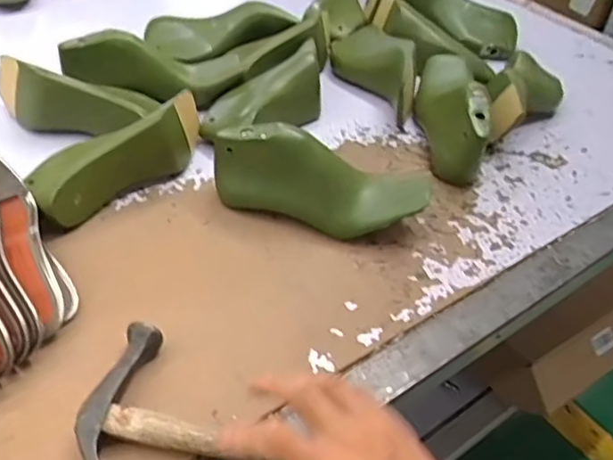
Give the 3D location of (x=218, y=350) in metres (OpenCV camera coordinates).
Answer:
(-0.073, 0.101, 0.473)

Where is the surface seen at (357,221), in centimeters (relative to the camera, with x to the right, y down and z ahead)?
(5.0, -0.8, 57.2)

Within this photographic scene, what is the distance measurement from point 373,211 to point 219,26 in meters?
0.402

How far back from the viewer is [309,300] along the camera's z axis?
52.4cm

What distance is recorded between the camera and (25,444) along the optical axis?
0.388m

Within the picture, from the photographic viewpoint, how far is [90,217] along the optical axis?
55.8 cm

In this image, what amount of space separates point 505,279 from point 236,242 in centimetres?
26.6

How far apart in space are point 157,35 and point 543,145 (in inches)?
21.67

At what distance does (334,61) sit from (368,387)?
0.559 meters

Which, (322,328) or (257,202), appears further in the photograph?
(257,202)

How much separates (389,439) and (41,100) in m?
0.524

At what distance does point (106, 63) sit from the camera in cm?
66.9

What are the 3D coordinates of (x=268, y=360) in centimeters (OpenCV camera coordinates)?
(-3.1, 10.8, 47.2)

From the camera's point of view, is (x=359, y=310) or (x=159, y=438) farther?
(x=359, y=310)

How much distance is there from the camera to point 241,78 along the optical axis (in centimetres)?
72.4

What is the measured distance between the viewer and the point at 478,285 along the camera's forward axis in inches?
22.09

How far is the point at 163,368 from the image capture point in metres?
0.451

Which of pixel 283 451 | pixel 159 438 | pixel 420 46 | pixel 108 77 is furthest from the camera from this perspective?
pixel 420 46

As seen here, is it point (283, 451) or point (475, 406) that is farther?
point (475, 406)

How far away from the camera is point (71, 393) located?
420 millimetres

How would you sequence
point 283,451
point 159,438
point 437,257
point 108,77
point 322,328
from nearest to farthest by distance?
point 283,451, point 159,438, point 322,328, point 437,257, point 108,77

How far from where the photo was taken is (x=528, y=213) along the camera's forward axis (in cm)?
65.5

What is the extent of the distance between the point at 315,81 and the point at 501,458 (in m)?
0.843
